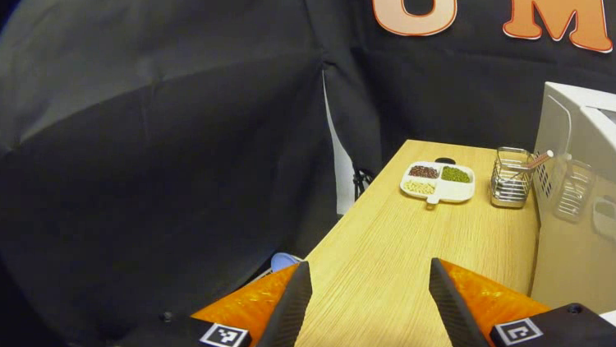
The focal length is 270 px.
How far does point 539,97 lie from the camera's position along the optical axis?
550mm

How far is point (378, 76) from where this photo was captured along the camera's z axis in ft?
3.017

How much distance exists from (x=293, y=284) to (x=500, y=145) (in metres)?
0.915

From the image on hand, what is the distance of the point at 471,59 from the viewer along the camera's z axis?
63.9 centimetres

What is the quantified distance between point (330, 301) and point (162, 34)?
73.0 centimetres

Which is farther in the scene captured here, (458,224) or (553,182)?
(458,224)

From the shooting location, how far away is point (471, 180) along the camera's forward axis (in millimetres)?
534

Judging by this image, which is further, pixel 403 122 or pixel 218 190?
pixel 403 122

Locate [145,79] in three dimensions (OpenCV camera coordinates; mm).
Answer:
(-402, -234, 502)

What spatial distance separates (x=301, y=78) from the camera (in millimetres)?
896

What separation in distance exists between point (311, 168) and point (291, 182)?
129 mm

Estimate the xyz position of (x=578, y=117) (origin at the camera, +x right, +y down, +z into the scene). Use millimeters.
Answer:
(373, -81, 211)

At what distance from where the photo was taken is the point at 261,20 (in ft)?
2.339

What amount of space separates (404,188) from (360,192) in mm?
714

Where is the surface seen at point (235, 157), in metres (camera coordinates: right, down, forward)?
(-0.223, -0.051, 0.778)

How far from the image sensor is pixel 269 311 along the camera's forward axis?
99mm

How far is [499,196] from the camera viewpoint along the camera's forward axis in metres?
0.438

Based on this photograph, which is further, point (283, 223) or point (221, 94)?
point (283, 223)

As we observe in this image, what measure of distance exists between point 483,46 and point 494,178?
0.501 meters

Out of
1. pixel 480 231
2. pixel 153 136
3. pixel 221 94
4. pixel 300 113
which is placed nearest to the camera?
pixel 480 231

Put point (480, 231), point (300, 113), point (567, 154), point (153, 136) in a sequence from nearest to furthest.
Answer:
point (567, 154) < point (480, 231) < point (153, 136) < point (300, 113)

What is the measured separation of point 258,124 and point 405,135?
22.94 inches

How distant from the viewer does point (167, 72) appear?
544 millimetres
